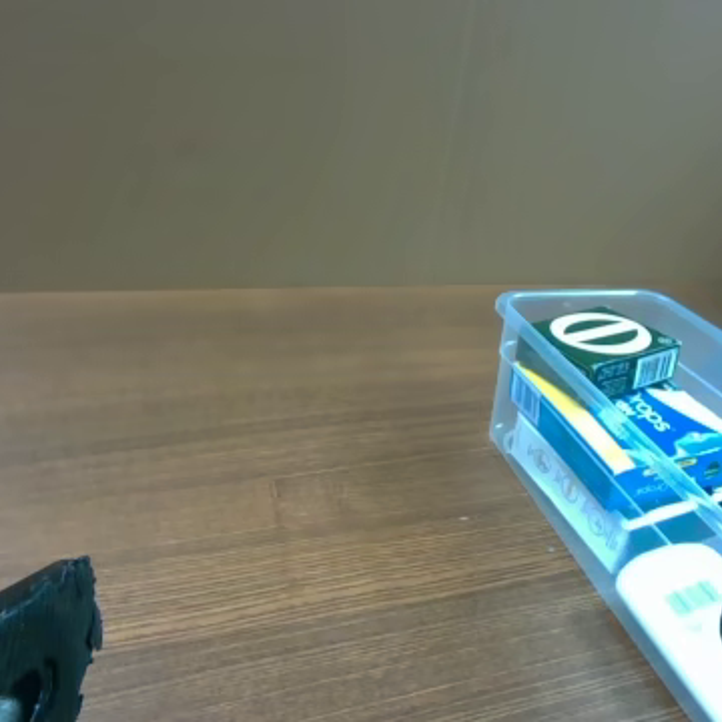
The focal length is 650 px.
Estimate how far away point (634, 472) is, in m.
0.31
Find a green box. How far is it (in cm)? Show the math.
Pixel: (616, 349)
Opposite edges: (544, 321), (669, 379)
Size in pixels = sqrt((669 - 544)^2 + (379 - 321)^2) = 138 px
Actual size: about 7.7 cm
Depth = focal length * actual size / size in pixels = 650 * 7.7 / 138 = 36.3 cm
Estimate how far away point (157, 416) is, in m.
0.42
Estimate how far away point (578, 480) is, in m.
0.34
